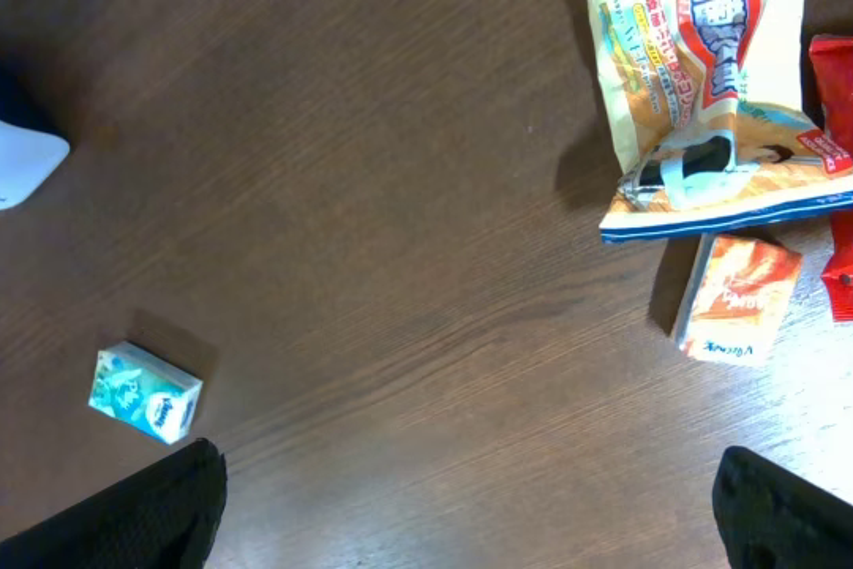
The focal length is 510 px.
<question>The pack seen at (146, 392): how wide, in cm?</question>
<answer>5.7 cm</answer>
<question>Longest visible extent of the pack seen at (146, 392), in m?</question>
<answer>0.080 m</answer>
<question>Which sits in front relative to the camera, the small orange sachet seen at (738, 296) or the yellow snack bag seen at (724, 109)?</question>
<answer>The yellow snack bag</answer>
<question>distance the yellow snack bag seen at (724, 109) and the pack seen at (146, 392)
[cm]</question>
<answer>43.0 cm</answer>
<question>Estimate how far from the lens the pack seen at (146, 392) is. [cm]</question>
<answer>38.6 cm</answer>
